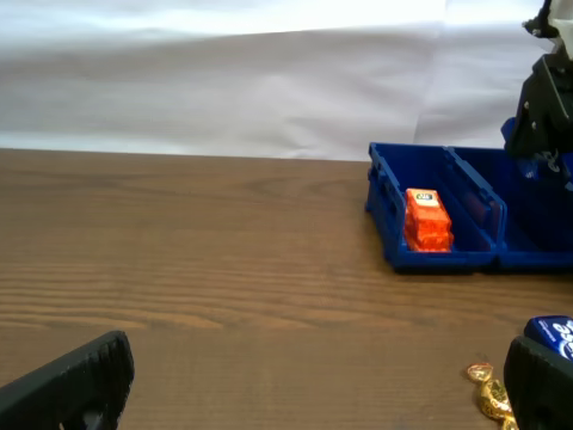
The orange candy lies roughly 334 mm from the fingertips.
